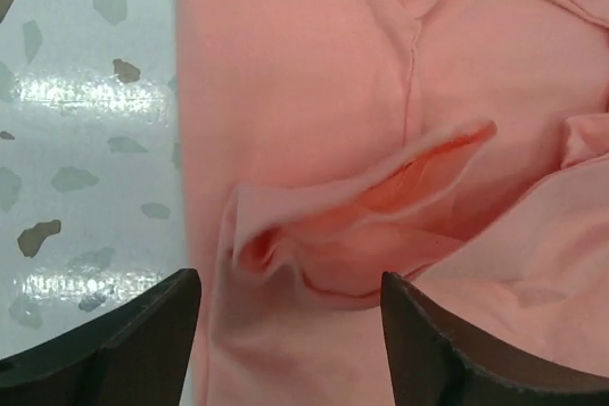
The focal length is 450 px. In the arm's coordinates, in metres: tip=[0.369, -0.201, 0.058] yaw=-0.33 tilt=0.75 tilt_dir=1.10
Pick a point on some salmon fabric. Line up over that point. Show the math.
Salmon fabric: at (434, 107)
Spot straight below the gripper: (282, 261)
Offset right in the picture: about 0.068 m
Offset up in the picture: about 0.064 m
Picture right, in the arm's axes = (cos(yaw), sin(yaw)) = (cos(-0.33), sin(-0.33)) = (0.946, -0.324)
Picture up, in the arm's axes = (-sin(yaw), cos(yaw)) = (0.324, 0.946)
Move = offset right * picture right + offset up * picture up = 0.068 * (0.946, -0.324) + 0.064 * (0.324, 0.946) = (0.085, 0.039) m
New position = tip + move = (0.369, -0.201) + (0.085, 0.039) = (0.454, -0.162) m
Length of the move = sqrt(0.085^2 + 0.039^2) = 0.094 m
Lined up before moving (within 0.02 m)? 0.094 >= 0.02, so no
